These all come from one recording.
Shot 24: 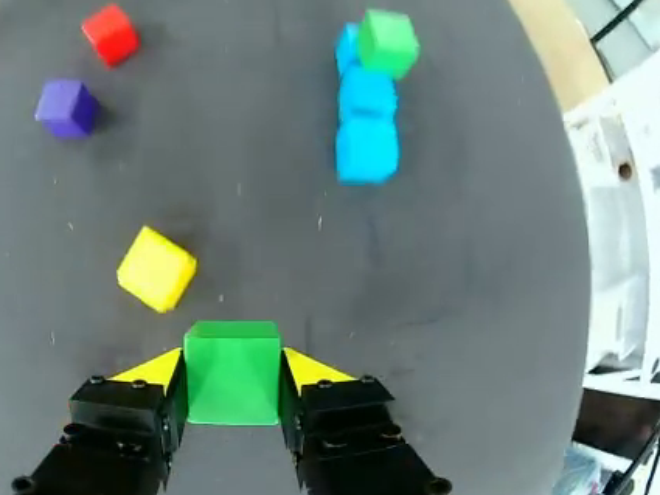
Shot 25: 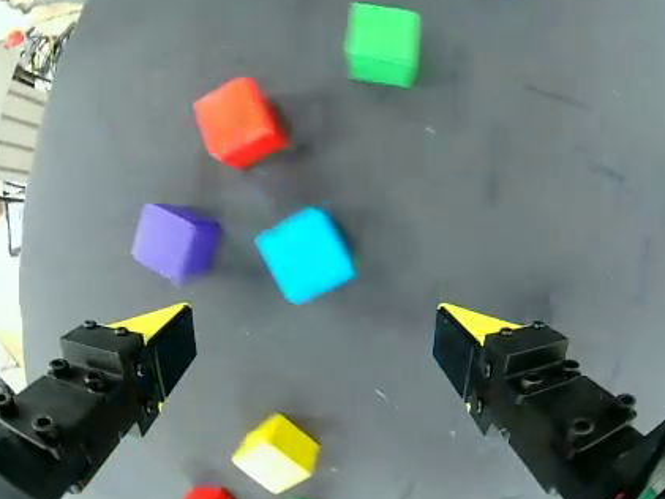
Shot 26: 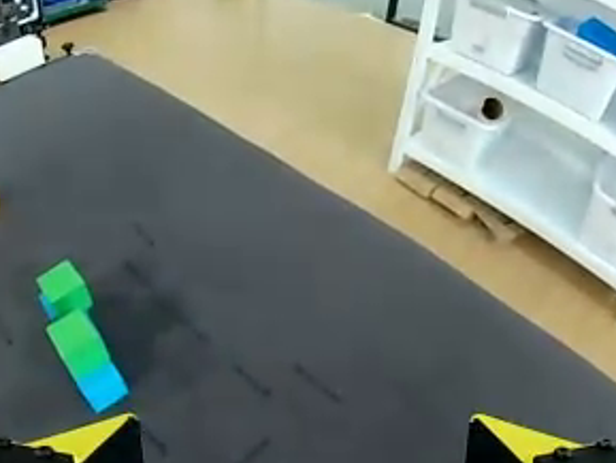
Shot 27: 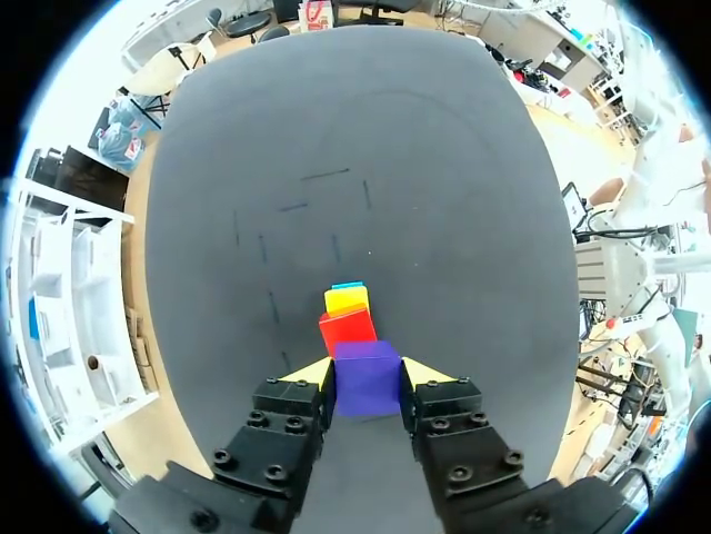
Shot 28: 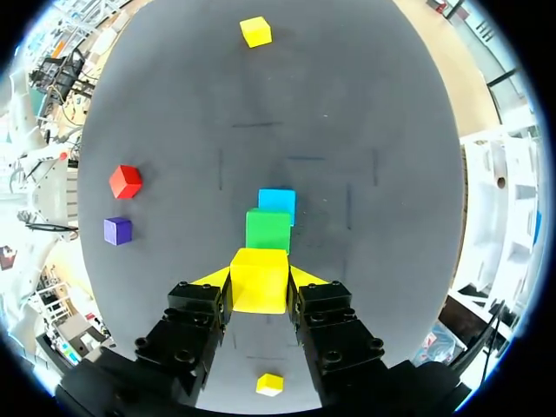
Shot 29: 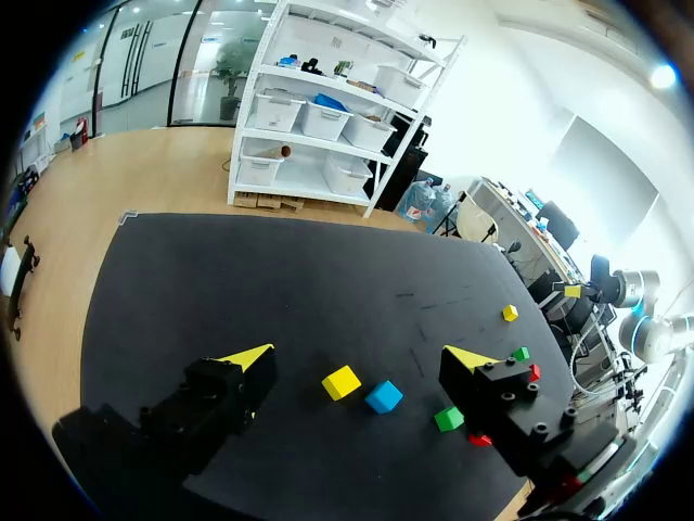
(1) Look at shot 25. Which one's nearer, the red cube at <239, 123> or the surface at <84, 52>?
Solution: the red cube at <239, 123>
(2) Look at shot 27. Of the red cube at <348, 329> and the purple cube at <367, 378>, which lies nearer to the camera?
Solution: the purple cube
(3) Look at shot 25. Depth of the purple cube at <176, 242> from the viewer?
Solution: 14.2 centimetres
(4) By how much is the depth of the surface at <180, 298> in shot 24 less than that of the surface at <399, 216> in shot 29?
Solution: 200.7 centimetres
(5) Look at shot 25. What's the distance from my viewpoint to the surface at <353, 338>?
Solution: 16.7 centimetres
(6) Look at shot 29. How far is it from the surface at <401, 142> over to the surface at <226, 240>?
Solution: 151.1 centimetres
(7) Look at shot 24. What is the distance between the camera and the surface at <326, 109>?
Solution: 21.4 centimetres
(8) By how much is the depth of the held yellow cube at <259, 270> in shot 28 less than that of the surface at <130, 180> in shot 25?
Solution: 8.5 centimetres
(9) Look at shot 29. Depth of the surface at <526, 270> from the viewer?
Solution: 241.0 centimetres
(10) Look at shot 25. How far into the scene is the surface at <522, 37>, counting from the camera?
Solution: 14.1 centimetres
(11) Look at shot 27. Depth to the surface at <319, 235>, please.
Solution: 25.5 centimetres
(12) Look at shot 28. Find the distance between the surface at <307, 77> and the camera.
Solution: 16.8 centimetres
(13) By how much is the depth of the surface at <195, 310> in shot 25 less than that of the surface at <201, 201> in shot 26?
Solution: 28.3 centimetres
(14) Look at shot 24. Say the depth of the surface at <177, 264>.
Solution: 15.2 centimetres
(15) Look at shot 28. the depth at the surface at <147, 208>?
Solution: 19.5 centimetres
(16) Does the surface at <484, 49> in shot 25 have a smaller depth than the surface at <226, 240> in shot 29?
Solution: yes
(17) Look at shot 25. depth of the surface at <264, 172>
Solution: 16.5 centimetres
